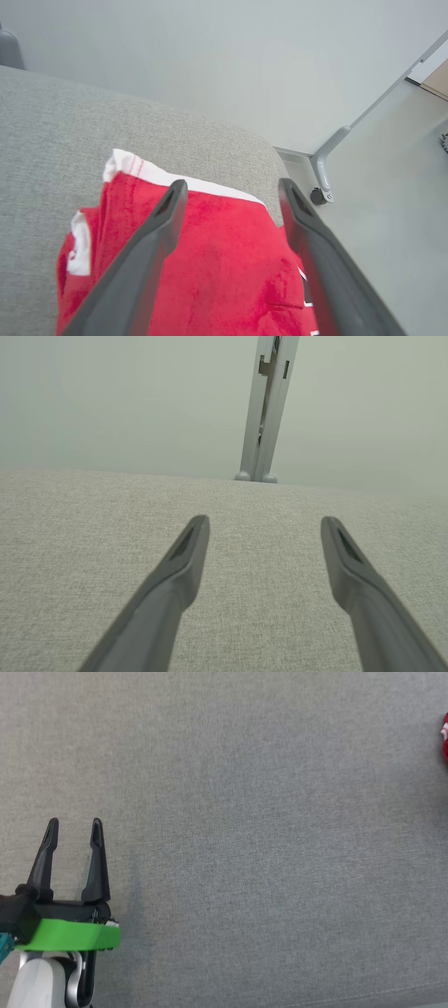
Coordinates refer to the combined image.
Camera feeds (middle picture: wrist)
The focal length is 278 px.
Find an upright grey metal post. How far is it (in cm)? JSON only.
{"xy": [268, 399], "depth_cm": 62.2}
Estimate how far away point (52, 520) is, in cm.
23.8
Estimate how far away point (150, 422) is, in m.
0.602
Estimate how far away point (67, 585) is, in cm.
18.5
